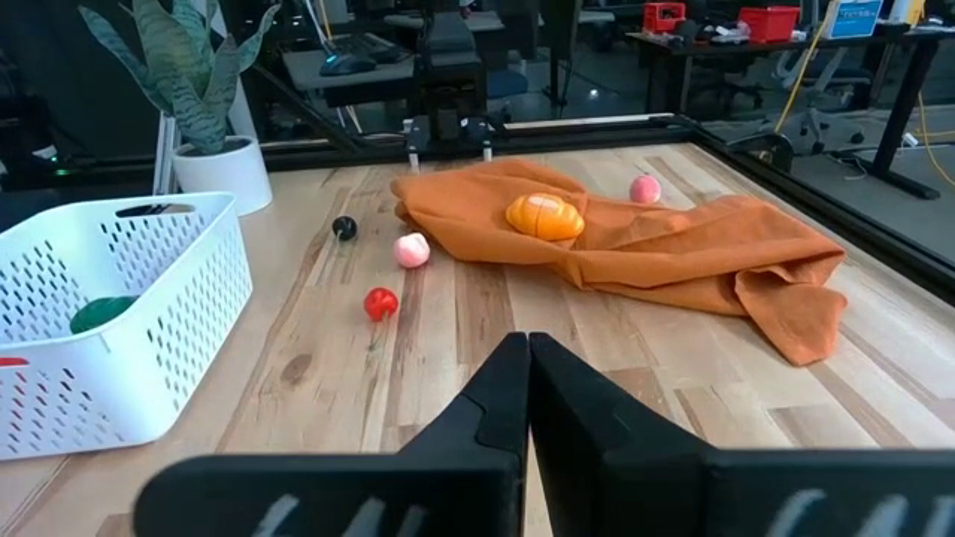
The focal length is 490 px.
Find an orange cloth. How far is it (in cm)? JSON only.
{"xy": [724, 258], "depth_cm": 35.7}
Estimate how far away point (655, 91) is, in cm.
337.9
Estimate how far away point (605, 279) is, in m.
0.377
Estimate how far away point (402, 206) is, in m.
0.494
